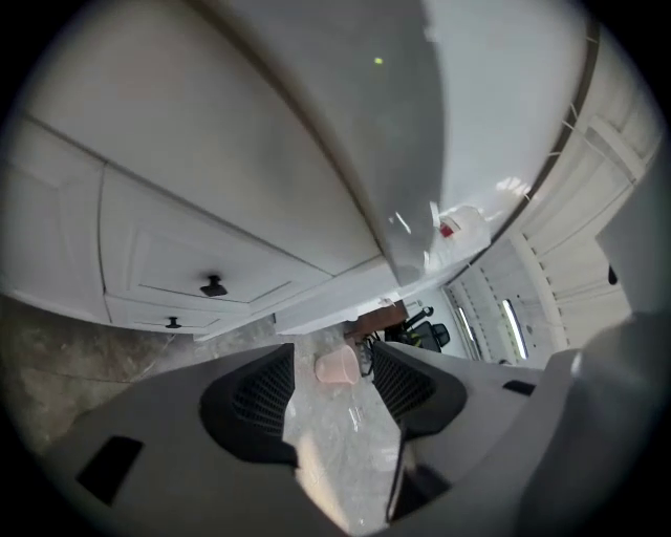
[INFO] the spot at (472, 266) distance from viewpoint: 3365 mm
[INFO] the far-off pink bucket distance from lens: 954 mm
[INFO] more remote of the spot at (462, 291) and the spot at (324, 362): the spot at (462, 291)
